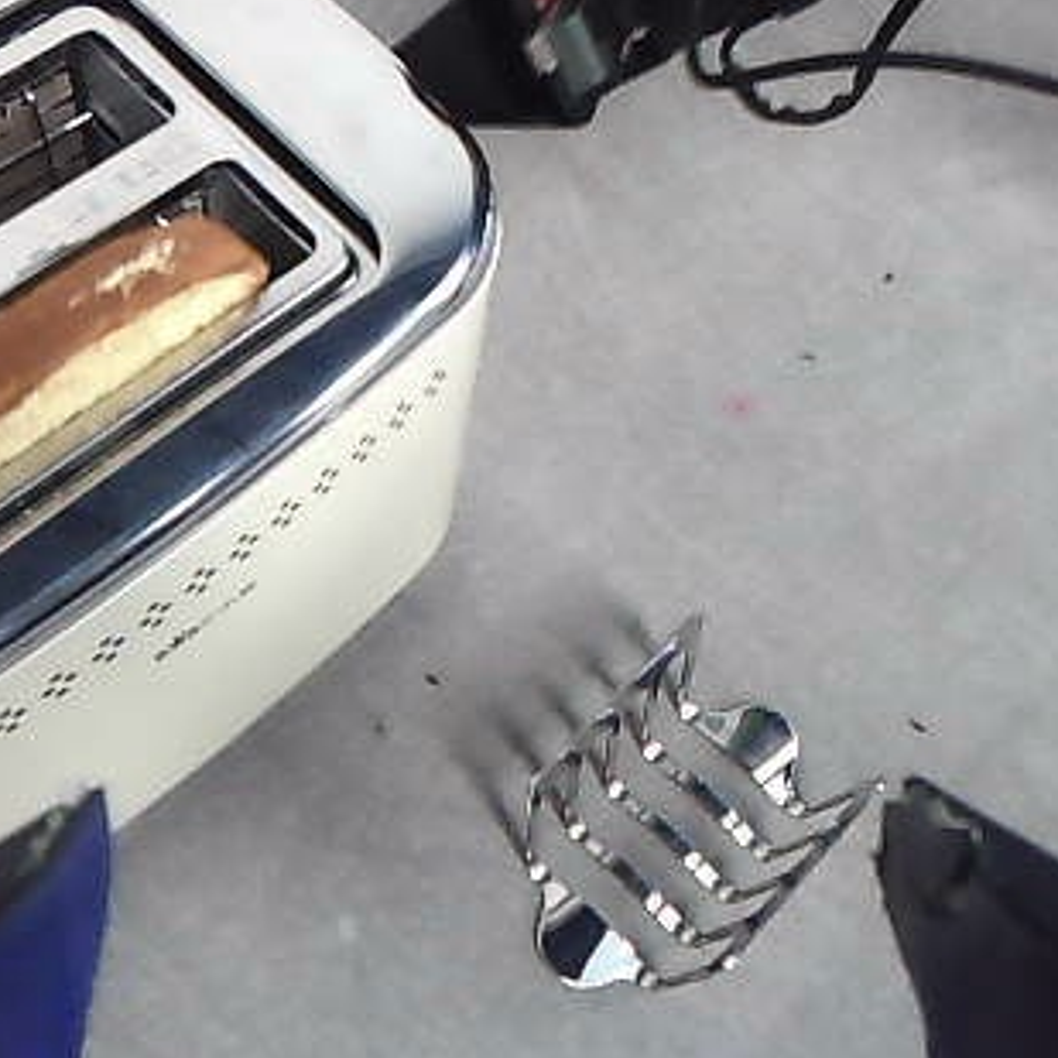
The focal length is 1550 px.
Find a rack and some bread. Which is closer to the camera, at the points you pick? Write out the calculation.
Rack: at (676, 809), depth ~ 50.9 cm
Bread: at (70, 371), depth ~ 33.3 cm
Compare the depths: 33.3 < 50.9
Closer: bread
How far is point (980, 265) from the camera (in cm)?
62.1
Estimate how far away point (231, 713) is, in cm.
46.8
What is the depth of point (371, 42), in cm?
41.2
